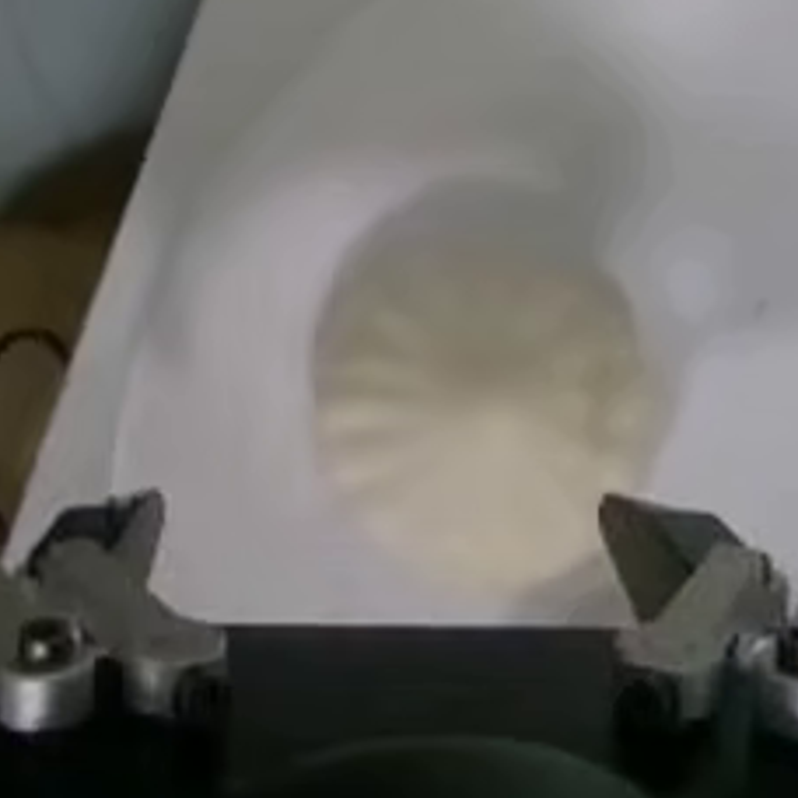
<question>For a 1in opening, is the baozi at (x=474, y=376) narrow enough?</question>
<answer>no</answer>
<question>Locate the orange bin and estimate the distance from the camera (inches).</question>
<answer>no orange bin in view</answer>
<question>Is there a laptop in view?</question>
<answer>no</answer>
